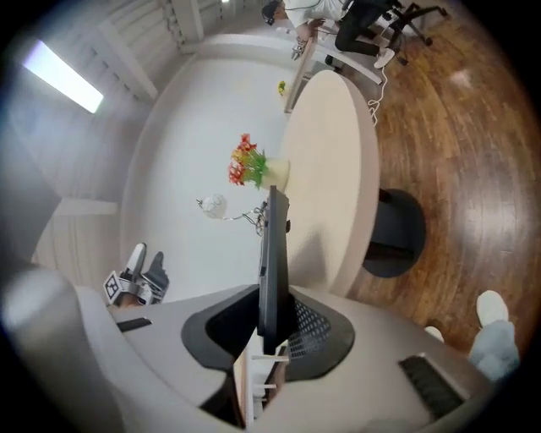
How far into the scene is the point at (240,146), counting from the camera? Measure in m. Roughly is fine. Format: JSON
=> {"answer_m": 0.34}
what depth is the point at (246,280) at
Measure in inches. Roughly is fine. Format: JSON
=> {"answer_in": 55}
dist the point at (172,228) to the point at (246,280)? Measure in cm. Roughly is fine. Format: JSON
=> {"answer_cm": 111}
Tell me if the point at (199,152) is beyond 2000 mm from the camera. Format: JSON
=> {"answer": false}
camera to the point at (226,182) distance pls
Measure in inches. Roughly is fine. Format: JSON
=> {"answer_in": 55}
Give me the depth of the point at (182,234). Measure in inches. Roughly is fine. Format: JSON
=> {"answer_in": 53}
